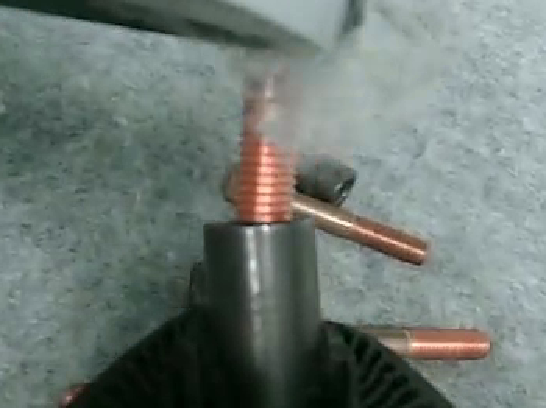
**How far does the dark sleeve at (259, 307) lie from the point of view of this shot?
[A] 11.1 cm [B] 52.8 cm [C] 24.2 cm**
A

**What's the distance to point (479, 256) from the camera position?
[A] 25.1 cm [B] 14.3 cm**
A

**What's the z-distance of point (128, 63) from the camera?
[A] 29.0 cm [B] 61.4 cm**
A

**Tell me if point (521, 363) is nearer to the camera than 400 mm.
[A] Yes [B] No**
A

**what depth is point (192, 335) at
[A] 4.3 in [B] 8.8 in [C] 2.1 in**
A

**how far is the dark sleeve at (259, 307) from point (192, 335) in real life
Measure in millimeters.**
11 mm

